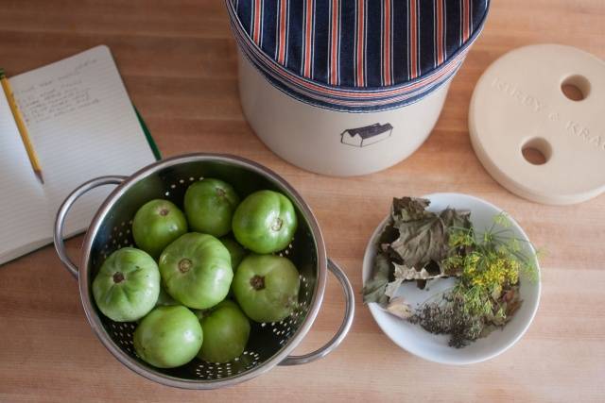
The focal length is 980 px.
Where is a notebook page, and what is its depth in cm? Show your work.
Position in the image: (80, 128)
Endpoints: (73, 57), (86, 226)
Size in the image = sqrt((86 - 73)**2 + (226 - 57)**2) = 169 px
Physical size ~ 21.1 cm
Distance from the camera = focal length * physical size / size in the image = 980 * 21.1 / 169 = 122.4 cm
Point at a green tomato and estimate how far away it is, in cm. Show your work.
Position in the image: (197, 270)
Endpoints: (181, 236), (212, 306)
Size in the image = sqrt((212 - 181)**2 + (306 - 236)**2) = 77 px
Physical size ~ 7.7 cm
Distance from the camera = focal length * physical size / size in the image = 980 * 7.7 / 77 = 98.0 cm
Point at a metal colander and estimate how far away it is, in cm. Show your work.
Position in the image: (174, 188)
Endpoints: (66, 199), (344, 335)
Size in the image = sqrt((344 - 66)**2 + (335 - 199)**2) = 309 px
Physical size ~ 32.7 cm
Distance from the camera = focal length * physical size / size in the image = 980 * 32.7 / 309 = 103.7 cm
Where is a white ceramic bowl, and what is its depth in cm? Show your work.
Position in the image: (418, 295)
Endpoints: (433, 360), (488, 203)
Size in the image = sqrt((488 - 433)**2 + (360 - 203)**2) = 166 px
Physical size ~ 19.0 cm
Distance from the camera = focal length * physical size / size in the image = 980 * 19.0 / 166 = 112.2 cm
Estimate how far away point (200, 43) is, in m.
1.269
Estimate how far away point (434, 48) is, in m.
1.035
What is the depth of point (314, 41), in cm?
103.7
